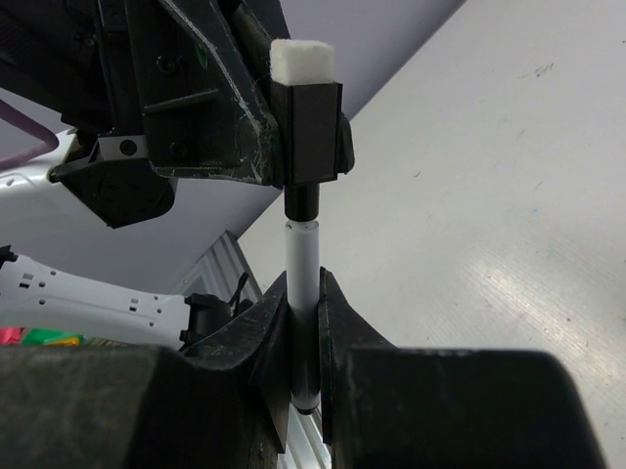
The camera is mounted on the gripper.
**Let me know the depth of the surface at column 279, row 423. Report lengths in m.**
0.10 m.

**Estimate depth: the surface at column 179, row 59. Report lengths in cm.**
14 cm.

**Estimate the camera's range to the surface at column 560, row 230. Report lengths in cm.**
41 cm.

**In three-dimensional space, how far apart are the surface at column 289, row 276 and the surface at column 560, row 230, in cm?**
40 cm.

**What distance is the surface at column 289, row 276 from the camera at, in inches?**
4 in.

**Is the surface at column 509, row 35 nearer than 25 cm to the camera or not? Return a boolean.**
False

